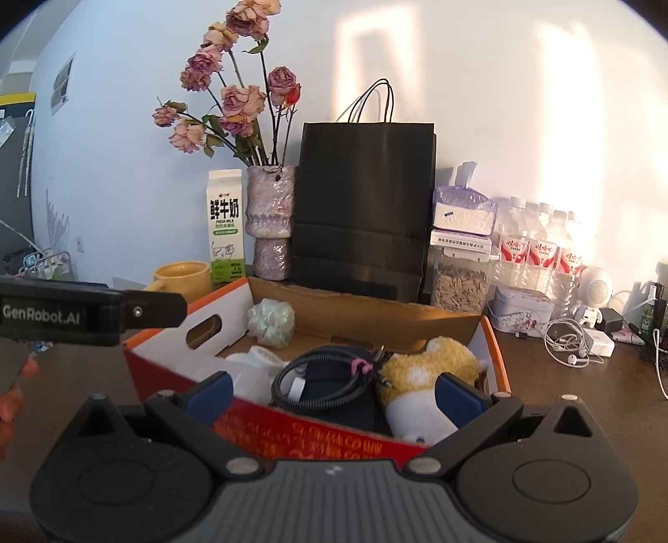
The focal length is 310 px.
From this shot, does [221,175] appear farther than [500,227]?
Yes

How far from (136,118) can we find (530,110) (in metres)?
1.191

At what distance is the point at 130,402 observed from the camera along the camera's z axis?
0.264 metres

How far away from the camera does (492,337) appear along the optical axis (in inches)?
11.54

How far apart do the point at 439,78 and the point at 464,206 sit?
0.994 ft

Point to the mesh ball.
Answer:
(271, 322)

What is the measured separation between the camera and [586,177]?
0.432m

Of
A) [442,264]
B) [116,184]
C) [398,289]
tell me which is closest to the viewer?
[442,264]

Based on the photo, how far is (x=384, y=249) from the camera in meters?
0.536

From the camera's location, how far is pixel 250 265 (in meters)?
0.716

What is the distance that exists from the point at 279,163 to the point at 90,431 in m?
0.583

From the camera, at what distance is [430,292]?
552mm

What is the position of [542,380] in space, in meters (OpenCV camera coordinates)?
(0.274, 0.104, 0.336)

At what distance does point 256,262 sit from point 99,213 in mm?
998

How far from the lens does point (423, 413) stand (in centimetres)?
22.3

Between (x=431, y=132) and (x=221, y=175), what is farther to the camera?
(x=221, y=175)

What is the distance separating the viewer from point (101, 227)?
1.053 meters

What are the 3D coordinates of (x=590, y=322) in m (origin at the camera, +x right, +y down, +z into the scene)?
(0.517, 0.042, 0.471)
